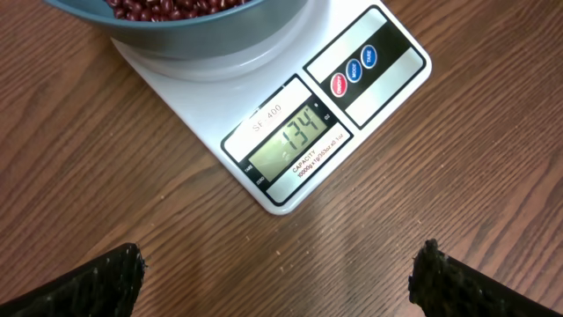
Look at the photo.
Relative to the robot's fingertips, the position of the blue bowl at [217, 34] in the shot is higher.
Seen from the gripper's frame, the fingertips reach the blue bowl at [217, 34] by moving 3 cm left, 7 cm up and 6 cm forward.
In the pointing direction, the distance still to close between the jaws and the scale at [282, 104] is 11 cm.
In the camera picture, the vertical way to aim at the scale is up.
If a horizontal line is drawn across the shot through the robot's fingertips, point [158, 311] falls below it.
